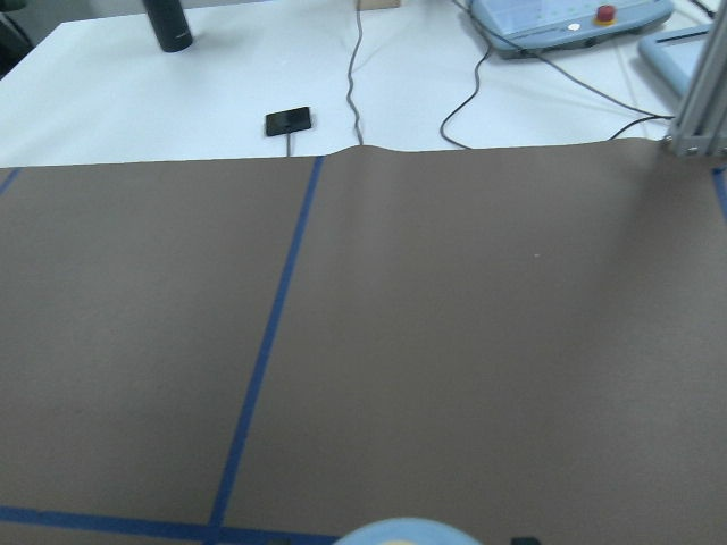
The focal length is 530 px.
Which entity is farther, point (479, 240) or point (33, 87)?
point (33, 87)

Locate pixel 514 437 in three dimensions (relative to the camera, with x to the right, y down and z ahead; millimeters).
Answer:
(105, 113, 367)

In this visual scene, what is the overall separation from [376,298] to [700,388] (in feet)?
0.82

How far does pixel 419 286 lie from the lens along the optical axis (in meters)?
0.46

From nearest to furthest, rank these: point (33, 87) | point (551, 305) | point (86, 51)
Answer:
point (551, 305) → point (33, 87) → point (86, 51)

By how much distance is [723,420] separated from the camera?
0.35 meters

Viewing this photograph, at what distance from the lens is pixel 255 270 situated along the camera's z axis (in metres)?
0.51

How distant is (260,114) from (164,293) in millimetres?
445

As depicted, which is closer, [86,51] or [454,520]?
[454,520]

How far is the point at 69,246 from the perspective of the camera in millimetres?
567

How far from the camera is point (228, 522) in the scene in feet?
1.17

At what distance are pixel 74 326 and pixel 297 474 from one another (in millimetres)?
270

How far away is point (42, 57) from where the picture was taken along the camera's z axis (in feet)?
3.67

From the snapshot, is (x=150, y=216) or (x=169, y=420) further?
(x=150, y=216)

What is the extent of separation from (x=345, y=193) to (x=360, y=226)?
0.05m

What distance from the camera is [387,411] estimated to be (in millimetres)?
393

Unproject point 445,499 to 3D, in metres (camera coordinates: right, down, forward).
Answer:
(0.054, 0.148, 0.348)

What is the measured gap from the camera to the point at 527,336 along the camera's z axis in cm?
41.7

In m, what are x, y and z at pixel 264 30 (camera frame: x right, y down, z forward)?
(-0.198, -0.487, 1.049)

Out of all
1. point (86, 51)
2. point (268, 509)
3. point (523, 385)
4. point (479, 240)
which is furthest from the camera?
point (86, 51)

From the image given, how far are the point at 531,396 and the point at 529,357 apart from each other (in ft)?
0.11

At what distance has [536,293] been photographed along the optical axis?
17.38 inches

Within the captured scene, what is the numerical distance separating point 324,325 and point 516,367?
160mm
